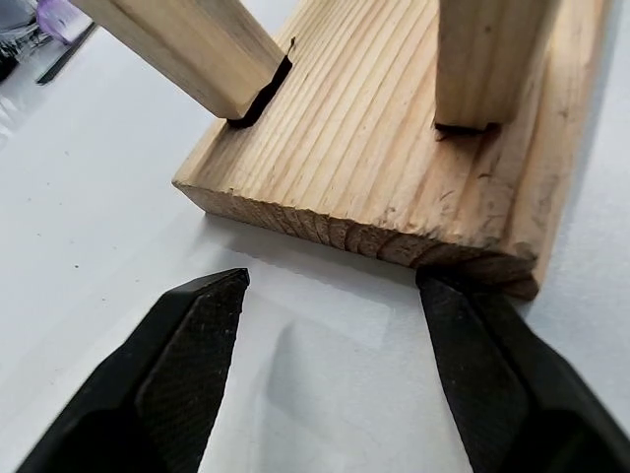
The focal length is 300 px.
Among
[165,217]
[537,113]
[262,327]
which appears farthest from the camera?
[165,217]

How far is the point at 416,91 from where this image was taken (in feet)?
0.345

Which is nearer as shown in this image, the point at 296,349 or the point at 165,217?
the point at 296,349

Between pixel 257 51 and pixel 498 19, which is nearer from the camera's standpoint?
pixel 498 19

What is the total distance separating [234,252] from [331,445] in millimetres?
87

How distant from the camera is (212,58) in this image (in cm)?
12.0

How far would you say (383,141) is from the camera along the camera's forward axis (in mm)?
100

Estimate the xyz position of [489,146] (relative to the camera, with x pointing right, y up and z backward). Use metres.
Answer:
(0.045, 0.030, -0.082)

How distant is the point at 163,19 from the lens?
10.3 cm

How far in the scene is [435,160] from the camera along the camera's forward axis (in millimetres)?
88

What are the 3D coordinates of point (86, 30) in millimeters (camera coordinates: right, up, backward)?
(-395, 373, -487)

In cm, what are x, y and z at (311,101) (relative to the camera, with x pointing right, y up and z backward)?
(-0.5, 6.7, -12.9)

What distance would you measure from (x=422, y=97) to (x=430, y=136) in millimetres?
20

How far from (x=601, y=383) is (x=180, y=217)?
17.8 cm

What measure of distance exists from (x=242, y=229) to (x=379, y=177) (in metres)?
0.075

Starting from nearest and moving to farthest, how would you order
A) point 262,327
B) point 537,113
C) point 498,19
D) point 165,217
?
point 498,19 < point 537,113 < point 262,327 < point 165,217

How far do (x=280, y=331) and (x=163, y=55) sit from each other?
11.2 cm

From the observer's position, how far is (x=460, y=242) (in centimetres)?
7.4

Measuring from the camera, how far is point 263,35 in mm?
134

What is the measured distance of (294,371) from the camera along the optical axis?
0.100 metres

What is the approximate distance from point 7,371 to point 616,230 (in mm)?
266

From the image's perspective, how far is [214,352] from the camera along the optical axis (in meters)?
0.076

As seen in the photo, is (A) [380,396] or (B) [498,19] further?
(A) [380,396]
